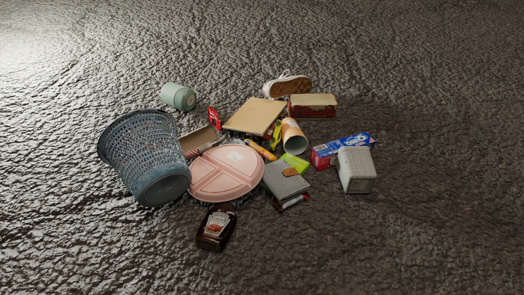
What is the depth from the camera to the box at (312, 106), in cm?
133.5
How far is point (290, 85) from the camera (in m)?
1.35
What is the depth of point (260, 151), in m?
1.16
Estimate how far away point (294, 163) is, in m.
1.09
